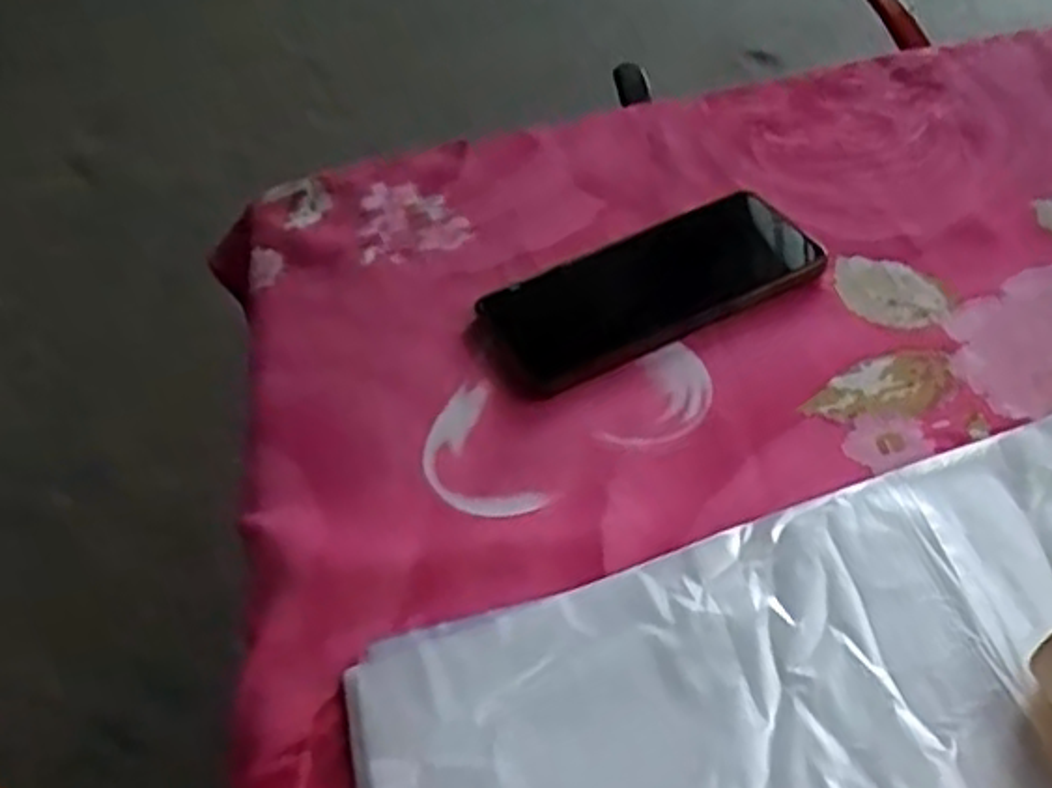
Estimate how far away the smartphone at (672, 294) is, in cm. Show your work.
Opposite edges: (492, 358), (801, 229)
True size across the line of sight ≈ 16.7 cm
Size in pixels = √((801 − 492)² + (358 − 229)²) = 335 px
Focal length ≈ 1050 px
Depth = focal length × true size ÷ size in pixels = 1050 × 16.7 ÷ 335 = 52.3 cm
